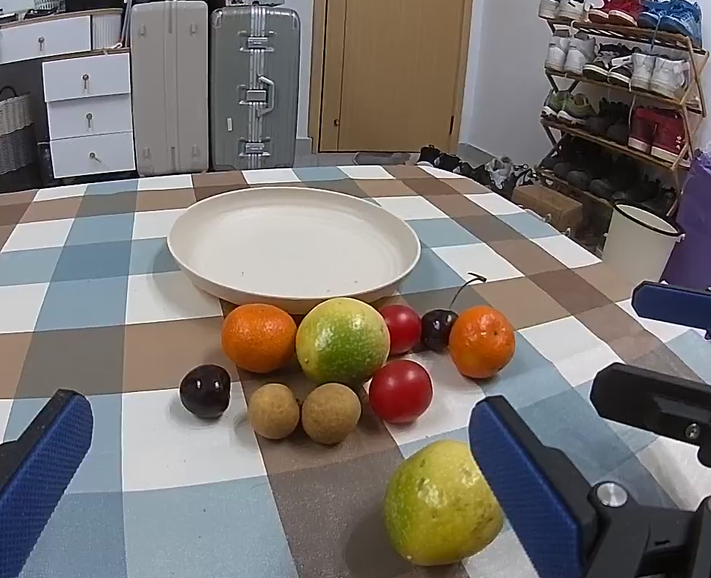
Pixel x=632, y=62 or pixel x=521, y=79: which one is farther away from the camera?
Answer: Pixel x=521, y=79 lies farther out.
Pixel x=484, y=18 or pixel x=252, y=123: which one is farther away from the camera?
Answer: Pixel x=484, y=18 lies farther out.
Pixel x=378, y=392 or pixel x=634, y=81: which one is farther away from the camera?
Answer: Pixel x=634, y=81 lies farther out.
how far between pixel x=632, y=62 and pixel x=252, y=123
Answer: About 1.72 m, straight-line.
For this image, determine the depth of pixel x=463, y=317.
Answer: It's 0.31 m away.
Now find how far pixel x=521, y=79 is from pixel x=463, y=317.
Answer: Just about 2.88 m.
